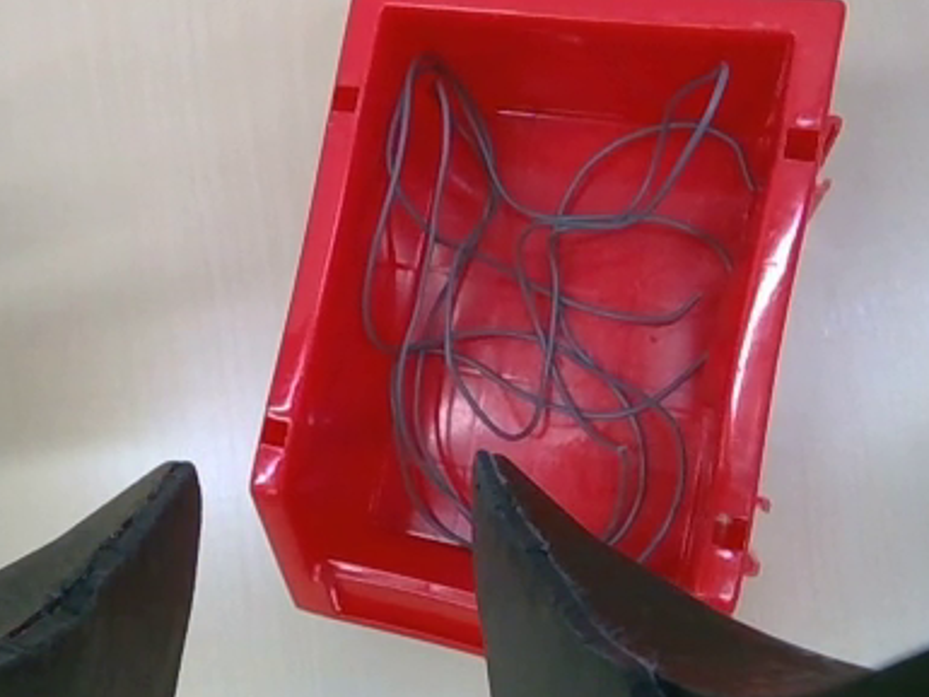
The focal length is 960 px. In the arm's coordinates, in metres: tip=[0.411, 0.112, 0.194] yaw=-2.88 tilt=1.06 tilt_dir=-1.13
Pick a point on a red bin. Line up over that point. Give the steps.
Red bin: pixel (314, 350)
Where the gripper would land: (519, 491)
Offset right in the picture ≈ -0.037 m
Offset up in the picture ≈ 0.036 m
Picture right, in the arm's axes = (cos(yaw), sin(yaw)) = (cos(-2.88), sin(-2.88)) = (-0.966, -0.259)
Picture up, in the arm's axes = (-sin(yaw), cos(yaw)) = (0.259, -0.966)
Move = offset right × picture right + offset up × picture up = -0.037 × (-0.966, -0.259) + 0.036 × (0.259, -0.966) = (0.045, -0.025) m
Target = tip + move = (0.411, 0.112) + (0.045, -0.025) = (0.456, 0.087) m
Length of the move = √(0.045² + (-0.025)²) = 0.051 m
Lined up before the move (within 0.02 m)? 0.051 ≥ 0.02, so no
